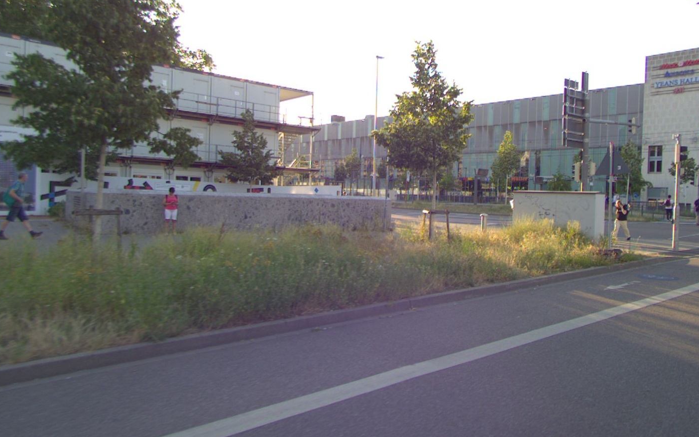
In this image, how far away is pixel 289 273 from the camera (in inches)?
285

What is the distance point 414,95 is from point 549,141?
7020cm

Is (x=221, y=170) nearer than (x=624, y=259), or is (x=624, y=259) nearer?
(x=624, y=259)

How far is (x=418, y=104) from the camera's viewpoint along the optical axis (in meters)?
15.1

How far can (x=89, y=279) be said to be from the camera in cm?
607

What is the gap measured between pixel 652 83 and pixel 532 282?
2800 inches

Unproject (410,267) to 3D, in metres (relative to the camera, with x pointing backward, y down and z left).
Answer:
(-7.30, 0.68, -0.90)

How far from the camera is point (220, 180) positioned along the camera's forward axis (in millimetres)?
32926

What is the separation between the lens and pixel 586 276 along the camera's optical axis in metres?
9.72

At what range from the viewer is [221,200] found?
1769 cm

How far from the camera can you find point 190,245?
27.7ft

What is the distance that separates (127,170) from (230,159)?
596 cm

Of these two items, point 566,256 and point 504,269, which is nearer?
point 504,269

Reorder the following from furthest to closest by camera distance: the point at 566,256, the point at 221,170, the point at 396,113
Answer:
the point at 221,170 > the point at 396,113 > the point at 566,256

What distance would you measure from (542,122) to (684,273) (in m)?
73.5

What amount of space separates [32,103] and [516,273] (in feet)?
27.7

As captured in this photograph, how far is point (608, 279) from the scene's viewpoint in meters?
9.37

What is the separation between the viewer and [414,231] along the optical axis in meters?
14.9

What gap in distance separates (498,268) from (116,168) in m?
24.7

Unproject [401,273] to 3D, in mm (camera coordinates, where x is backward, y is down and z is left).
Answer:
(-7366, 788, -776)

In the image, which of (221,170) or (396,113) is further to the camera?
(221,170)

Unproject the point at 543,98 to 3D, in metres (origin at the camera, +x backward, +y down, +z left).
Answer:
(-77.76, -18.38, -30.86)

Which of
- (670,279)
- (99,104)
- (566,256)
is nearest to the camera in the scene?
(99,104)
